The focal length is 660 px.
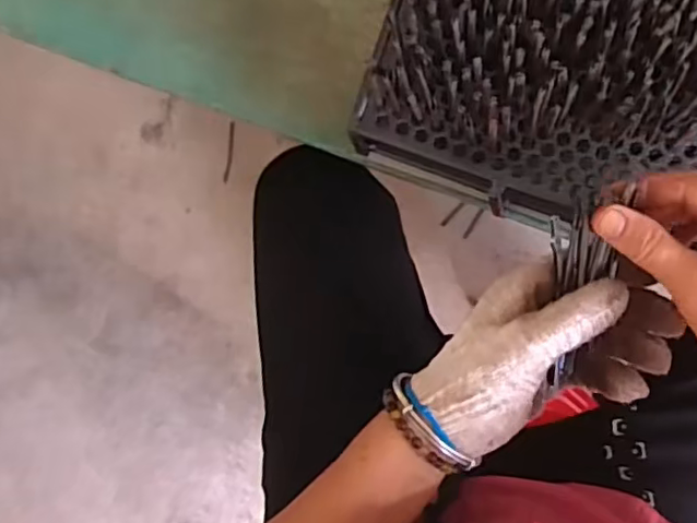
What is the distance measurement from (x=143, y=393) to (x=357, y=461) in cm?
92.8

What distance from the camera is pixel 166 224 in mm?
1206

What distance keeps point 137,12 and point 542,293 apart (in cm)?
35.9

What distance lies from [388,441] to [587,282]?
0.439ft

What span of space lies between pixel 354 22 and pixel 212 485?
2.917 ft

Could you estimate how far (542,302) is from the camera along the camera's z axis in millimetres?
331

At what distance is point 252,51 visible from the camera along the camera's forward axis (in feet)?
1.66

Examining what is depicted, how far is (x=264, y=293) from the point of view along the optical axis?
60.7 cm

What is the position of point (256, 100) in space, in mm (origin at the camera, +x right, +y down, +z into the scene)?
(-59, -109, 496)

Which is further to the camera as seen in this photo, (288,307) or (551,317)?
(288,307)

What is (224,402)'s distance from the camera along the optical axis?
114.0cm

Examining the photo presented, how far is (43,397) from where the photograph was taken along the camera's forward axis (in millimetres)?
1195

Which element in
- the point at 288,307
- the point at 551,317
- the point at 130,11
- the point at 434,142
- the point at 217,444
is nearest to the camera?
the point at 551,317

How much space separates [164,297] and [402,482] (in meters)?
0.90

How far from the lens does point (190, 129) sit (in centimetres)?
115.9

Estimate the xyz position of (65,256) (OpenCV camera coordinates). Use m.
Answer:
(-0.470, 0.001, 1.244)

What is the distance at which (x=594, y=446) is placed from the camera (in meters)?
0.48

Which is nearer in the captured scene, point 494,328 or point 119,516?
point 494,328

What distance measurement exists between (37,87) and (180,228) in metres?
0.30

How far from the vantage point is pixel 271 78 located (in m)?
0.50

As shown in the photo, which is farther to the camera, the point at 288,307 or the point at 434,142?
the point at 288,307

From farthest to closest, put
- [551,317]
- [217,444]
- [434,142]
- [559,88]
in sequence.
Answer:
[217,444], [434,142], [559,88], [551,317]

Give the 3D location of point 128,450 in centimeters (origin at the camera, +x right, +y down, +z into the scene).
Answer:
(-36.5, 32.9, 118.4)
